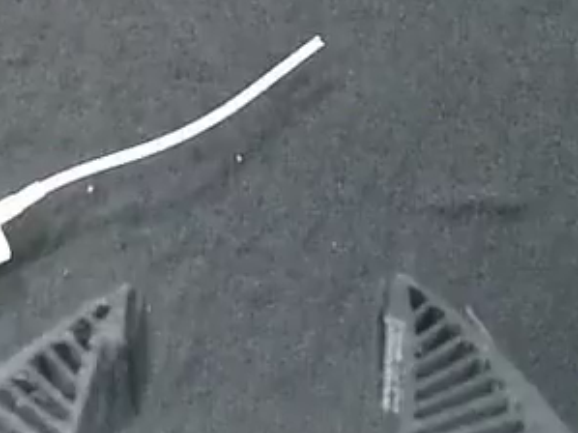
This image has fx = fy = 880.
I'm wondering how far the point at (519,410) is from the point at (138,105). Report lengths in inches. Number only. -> 7.6
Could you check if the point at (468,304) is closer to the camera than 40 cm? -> Yep
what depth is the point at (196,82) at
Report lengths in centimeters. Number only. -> 27.6
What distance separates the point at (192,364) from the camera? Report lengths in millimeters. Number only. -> 244
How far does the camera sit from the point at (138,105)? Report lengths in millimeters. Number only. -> 274
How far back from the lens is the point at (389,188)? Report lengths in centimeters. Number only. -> 26.1
